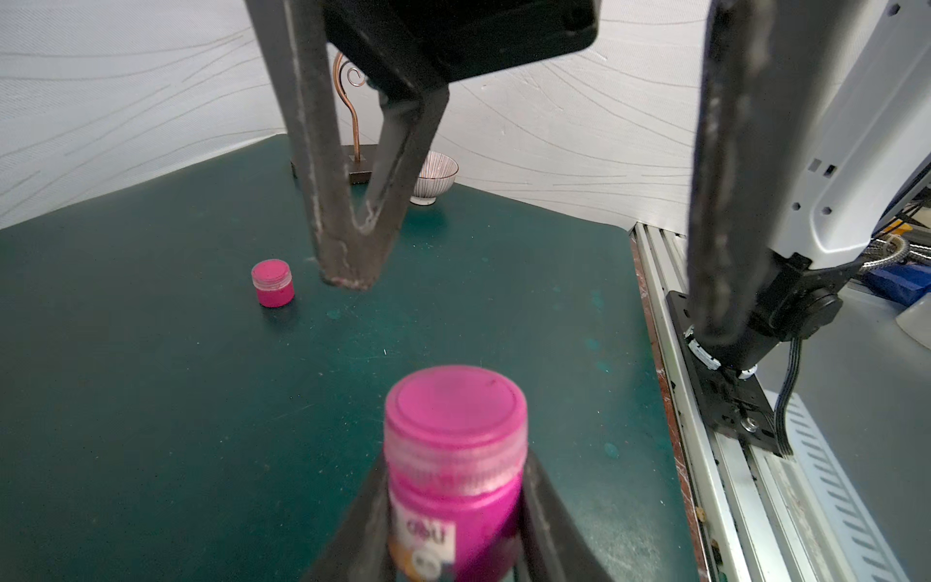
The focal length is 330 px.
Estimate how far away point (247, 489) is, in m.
0.211
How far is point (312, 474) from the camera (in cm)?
22.3
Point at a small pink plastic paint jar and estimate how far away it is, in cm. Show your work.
Pixel: (454, 409)
Edges: (388, 473), (522, 473)
Size in pixels = 522 - 388 = 134 px
Physical size: about 2.9 cm
Depth = focal length * physical size / size in pixels = 330 * 2.9 / 134 = 7.1 cm
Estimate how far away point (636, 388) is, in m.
0.325
